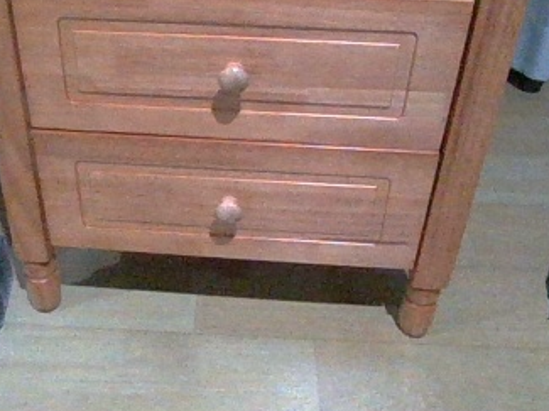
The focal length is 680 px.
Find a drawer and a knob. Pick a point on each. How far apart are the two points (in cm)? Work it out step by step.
Drawer: at (120, 191), depth: about 63.0 cm
Knob: at (233, 78), depth: about 55.4 cm
Offset across the image: about 14.4 cm
Depth offset = 63.0 - 55.4 = 7.6 cm
Straight-line distance = sqrt(offset across the image^2 + depth offset^2) = sqrt(14.4^2 + 7.6^2) = 16.3 cm
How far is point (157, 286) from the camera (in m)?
0.792
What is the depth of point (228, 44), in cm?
54.3
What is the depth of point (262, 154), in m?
0.596
